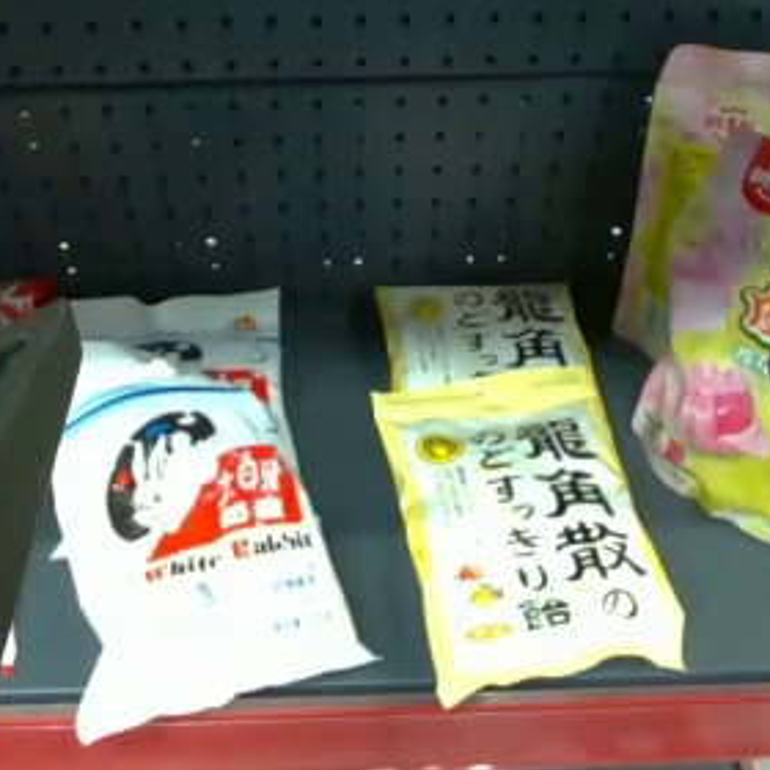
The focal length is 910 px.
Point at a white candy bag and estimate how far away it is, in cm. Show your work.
Position in the image: (191, 540)
Opposite edges: (130, 355), (226, 700)
Size in the image = sqrt((226 - 130)**2 + (700 - 355)**2) = 358 px
True size ~ 18.0 cm
Depth = focal length * true size / size in the image = 910 * 18.0 / 358 = 45.8 cm
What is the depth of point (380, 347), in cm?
58.0
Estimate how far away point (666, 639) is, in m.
0.438
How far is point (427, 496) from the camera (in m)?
0.482
